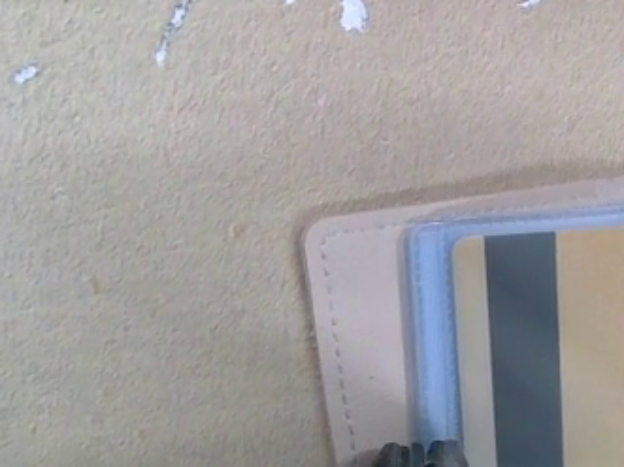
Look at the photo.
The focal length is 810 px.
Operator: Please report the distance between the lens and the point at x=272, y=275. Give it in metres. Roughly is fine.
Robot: In camera coordinates, the point at x=272, y=275 has a depth of 0.14 metres.
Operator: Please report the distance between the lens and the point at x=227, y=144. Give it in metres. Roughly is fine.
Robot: In camera coordinates, the point at x=227, y=144 has a depth of 0.14 metres.
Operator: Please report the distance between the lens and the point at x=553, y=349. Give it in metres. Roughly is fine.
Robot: In camera coordinates, the point at x=553, y=349 has a depth of 0.15 metres.
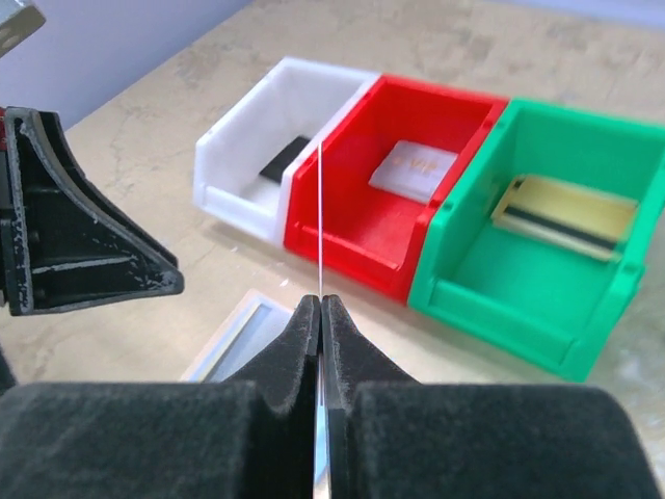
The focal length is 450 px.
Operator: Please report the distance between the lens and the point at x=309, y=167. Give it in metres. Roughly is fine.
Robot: In camera coordinates, the point at x=309, y=167 has a depth of 0.36 metres.
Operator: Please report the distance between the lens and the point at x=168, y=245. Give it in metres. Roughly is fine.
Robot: In camera coordinates, the point at x=168, y=245 has a depth of 0.46 metres.
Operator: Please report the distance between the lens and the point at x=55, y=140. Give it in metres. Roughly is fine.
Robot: In camera coordinates, the point at x=55, y=140 has a depth of 0.25 metres.
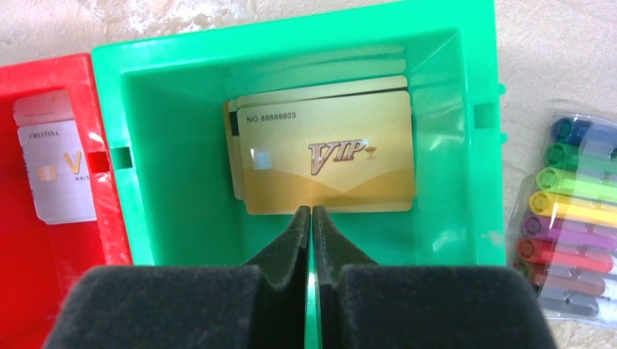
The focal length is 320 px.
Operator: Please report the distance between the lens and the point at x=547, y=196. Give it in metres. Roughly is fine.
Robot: In camera coordinates, the point at x=547, y=196 has a depth of 0.16 metres.
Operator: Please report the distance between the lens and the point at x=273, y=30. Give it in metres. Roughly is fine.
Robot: In camera coordinates, the point at x=273, y=30 has a depth of 0.10 metres.
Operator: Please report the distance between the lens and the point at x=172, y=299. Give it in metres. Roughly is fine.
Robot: In camera coordinates, the point at x=172, y=299 has a depth of 0.03 metres.
